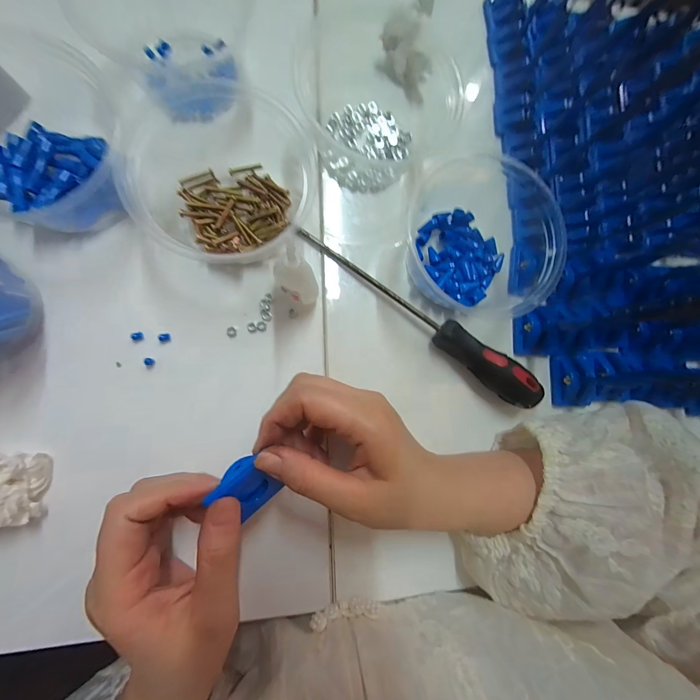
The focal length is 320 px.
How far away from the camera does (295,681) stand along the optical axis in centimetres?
19.4

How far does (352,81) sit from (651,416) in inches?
13.86

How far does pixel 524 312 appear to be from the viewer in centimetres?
27.4

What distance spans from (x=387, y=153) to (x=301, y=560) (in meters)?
0.331

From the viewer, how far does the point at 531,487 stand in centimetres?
21.1

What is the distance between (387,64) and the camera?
280 millimetres

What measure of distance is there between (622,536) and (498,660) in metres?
0.104

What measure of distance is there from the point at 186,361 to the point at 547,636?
0.298 meters

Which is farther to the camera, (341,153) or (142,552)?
(341,153)

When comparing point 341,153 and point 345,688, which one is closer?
point 345,688

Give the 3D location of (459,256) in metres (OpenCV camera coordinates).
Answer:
(0.091, -0.077, 0.266)

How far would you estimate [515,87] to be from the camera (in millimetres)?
293

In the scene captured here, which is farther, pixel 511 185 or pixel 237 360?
pixel 511 185

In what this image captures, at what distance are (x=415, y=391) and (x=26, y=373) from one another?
28.6 cm

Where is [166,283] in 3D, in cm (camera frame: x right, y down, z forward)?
(-13.9, -5.0, 24.2)

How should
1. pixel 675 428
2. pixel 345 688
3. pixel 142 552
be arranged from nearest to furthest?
pixel 142 552 → pixel 345 688 → pixel 675 428

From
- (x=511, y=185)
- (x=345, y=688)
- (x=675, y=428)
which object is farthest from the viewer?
(x=511, y=185)

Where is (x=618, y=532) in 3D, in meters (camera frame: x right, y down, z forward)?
(0.157, 0.107, 0.187)

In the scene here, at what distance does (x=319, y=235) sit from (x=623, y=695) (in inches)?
12.93

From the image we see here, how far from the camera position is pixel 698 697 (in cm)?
15.6

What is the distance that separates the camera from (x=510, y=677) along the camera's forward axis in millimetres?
184

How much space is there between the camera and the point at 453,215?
10.45 inches

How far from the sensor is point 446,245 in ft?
0.875
